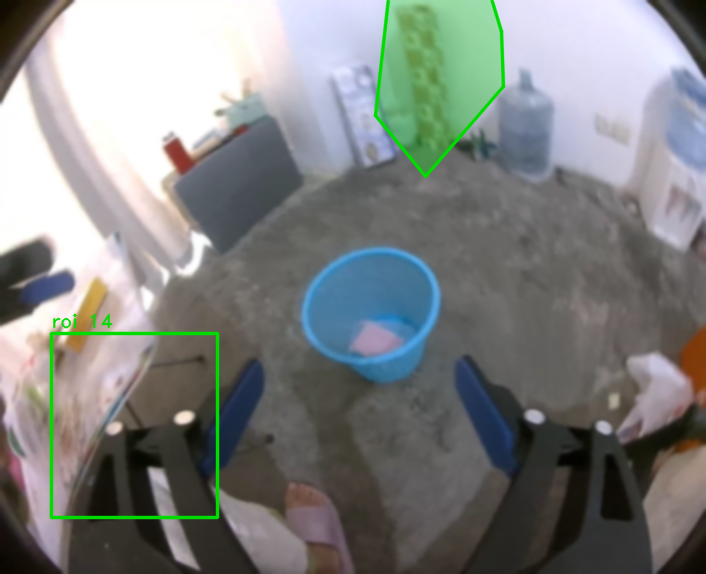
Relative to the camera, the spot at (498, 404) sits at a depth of 7.9 cm.
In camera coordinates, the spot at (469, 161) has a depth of 107.0 cm.
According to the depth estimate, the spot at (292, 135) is 114.1 cm from the camera.
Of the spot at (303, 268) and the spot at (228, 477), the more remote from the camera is the spot at (303, 268).
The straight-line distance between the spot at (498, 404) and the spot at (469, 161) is 125.1 cm.
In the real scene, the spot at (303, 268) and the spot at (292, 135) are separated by 74.0 cm, point to point.
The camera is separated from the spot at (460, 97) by 98.9 cm.
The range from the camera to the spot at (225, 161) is 89.0 cm.
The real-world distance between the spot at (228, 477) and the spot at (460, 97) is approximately 166.6 cm.
